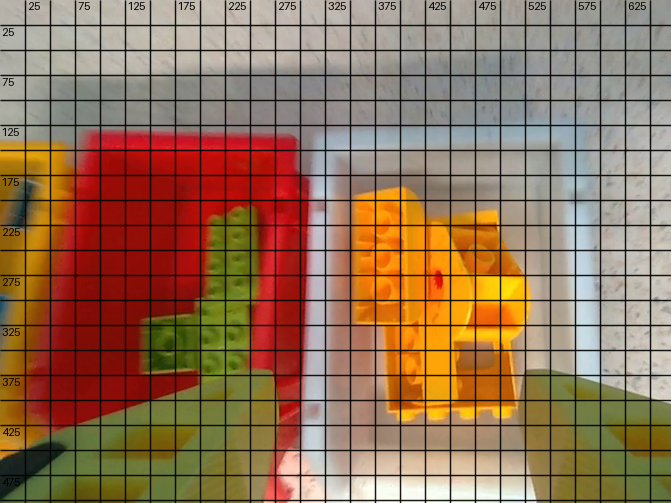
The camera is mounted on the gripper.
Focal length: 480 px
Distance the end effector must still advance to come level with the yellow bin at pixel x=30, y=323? About 11.7 cm.
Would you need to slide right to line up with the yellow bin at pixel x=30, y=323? Nope.
